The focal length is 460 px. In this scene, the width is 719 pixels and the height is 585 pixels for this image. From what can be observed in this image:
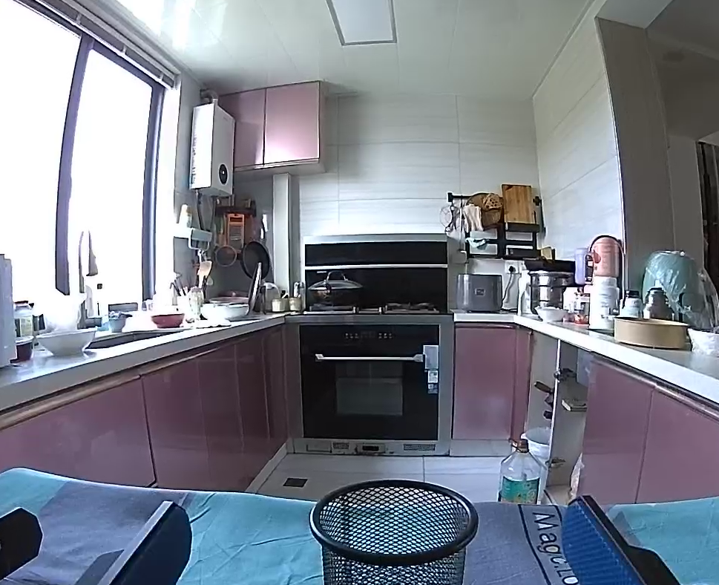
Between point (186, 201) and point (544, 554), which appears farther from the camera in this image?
point (186, 201)

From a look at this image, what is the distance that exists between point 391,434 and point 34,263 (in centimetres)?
195.5

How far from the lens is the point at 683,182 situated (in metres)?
2.698

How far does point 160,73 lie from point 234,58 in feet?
1.384

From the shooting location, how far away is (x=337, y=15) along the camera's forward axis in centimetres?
195.1

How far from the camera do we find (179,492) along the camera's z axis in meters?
0.401

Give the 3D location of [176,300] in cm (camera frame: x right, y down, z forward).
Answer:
(-94.5, 1.4, 224.3)

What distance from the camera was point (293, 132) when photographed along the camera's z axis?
8.984ft

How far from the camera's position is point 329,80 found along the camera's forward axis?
2703 mm

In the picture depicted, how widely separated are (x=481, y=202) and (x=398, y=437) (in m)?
1.543

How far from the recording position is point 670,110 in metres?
2.508

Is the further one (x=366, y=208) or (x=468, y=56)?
(x=366, y=208)

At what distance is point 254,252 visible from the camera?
2917 mm

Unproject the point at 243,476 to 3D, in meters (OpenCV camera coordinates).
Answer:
(-0.499, 0.757, 1.761)

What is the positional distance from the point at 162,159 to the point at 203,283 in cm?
75.4

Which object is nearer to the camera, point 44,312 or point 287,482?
point 44,312

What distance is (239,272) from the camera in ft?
9.340

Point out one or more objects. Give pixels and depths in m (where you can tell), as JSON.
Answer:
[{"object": "black mesh cup", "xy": [395, 582]}, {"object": "plastic bottle", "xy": [519, 474], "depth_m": 1.604}]
